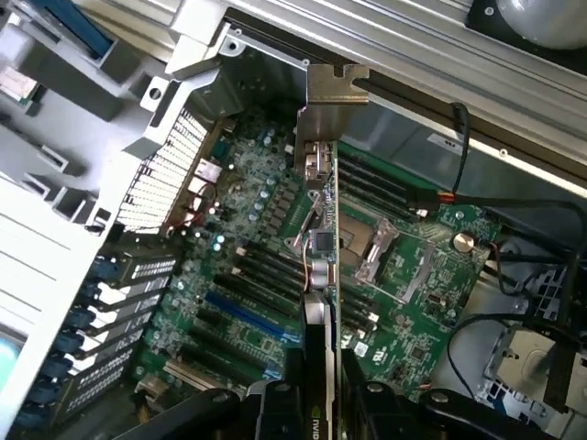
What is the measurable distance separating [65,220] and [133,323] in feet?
0.545

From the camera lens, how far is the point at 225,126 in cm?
36.3

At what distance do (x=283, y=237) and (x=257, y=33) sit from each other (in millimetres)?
201

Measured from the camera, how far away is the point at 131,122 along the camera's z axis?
16.20 inches

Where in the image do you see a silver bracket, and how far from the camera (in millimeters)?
[335,92], 118 millimeters

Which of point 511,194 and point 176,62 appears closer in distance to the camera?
point 176,62

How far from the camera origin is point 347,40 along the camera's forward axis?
0.404 metres

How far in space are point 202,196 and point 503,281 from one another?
325mm

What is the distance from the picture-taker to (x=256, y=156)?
38.6 centimetres

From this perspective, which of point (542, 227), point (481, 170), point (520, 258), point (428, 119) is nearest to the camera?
point (428, 119)

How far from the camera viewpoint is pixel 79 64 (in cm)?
41.8

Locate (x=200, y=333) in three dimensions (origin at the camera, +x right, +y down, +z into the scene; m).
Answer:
(-0.097, 0.114, 0.378)

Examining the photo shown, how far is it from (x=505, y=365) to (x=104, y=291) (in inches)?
12.58

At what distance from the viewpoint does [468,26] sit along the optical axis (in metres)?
0.398

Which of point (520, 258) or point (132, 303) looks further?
point (520, 258)

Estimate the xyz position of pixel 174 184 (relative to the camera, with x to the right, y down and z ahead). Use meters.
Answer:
(-0.110, -0.037, 0.335)

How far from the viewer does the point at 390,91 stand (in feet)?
0.750

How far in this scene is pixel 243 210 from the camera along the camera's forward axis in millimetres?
384
